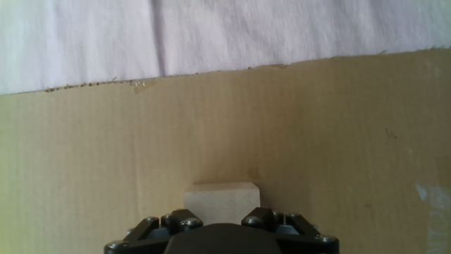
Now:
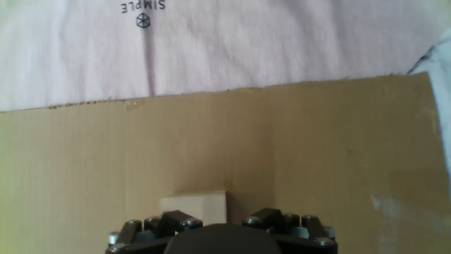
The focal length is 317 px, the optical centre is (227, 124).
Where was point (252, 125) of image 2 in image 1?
[278, 107]
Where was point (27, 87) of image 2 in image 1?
[20, 69]
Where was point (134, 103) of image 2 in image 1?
[143, 84]
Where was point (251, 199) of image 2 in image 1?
[280, 190]
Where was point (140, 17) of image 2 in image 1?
out of view
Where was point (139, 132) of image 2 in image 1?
[150, 118]
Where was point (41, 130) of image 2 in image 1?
[36, 117]
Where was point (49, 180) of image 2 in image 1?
[47, 174]
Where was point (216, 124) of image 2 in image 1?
[237, 106]
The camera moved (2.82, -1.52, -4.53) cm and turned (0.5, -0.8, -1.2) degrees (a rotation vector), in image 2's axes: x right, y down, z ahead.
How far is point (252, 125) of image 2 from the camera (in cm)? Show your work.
Match in image 1: (278, 107)
Lens distortion: small
Without the rotation = (278, 107) rotated by (-0.5, 0.8, 1.2) degrees = (283, 111)
Shift in x = 283 − 252 = 31 px
Pixels from centre = 283 − 227 = 56 px
Depth = (focal length × move right − pixels from centre × move ahead) / shift = (317 × 2.82 − 56 × (-4.53)) / 31 = (893.94 − (-253.68)) / 31 = 1147.62 / 31 = 37.0 cm
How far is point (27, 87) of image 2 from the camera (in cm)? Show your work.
Match in image 1: (20, 69)
Lens distortion: small
Without the rotation = (20, 69) rotated by (-0.5, 0.8, 1.2) degrees = (28, 68)
Shift in y = 68 − 87 = -19 px
Pixels from centre = 68 − 124 = -56 px
Depth = (focal length × move down − pixels from centre × move ahead) / shift = (317 × (-1.52) − (-56) × (-4.53)) / (-19) = (-481.84 − 253.68) / (-19) = -735.52 / (-19) = 38.7 cm
